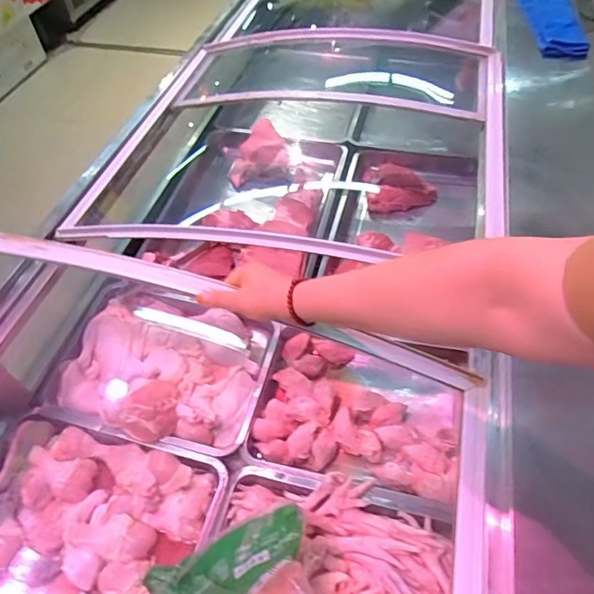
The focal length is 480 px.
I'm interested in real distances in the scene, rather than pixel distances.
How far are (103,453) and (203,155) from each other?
0.835 metres

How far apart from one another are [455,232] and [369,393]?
482mm

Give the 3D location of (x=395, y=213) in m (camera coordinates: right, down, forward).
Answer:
(0.241, -0.205, 1.172)

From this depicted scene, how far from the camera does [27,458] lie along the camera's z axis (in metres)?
0.773

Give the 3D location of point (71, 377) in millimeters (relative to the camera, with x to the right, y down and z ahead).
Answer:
(-409, 146, 868)

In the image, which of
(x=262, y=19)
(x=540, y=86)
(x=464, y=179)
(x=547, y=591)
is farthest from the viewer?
(x=540, y=86)

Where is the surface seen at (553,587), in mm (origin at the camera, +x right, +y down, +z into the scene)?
(241, 273, 451)

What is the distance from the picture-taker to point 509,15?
1134 millimetres

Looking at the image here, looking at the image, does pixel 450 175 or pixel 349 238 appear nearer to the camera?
pixel 349 238

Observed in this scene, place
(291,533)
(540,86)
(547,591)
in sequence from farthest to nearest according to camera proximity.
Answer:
(540,86), (291,533), (547,591)

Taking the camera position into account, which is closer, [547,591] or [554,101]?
[547,591]

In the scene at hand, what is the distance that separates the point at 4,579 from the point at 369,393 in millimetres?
616

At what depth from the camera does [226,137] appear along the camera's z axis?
4.210ft

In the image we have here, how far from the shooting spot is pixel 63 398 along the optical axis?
859 millimetres

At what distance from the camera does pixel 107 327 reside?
0.910m

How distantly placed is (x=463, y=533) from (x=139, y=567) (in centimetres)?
46.9

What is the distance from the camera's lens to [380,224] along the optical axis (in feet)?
3.754

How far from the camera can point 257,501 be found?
73.7cm

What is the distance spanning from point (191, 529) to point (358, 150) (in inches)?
37.37

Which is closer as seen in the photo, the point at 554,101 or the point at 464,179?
the point at 464,179

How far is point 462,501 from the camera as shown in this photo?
53.5cm

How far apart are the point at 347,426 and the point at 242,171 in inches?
28.16

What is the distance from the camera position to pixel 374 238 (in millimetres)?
1080
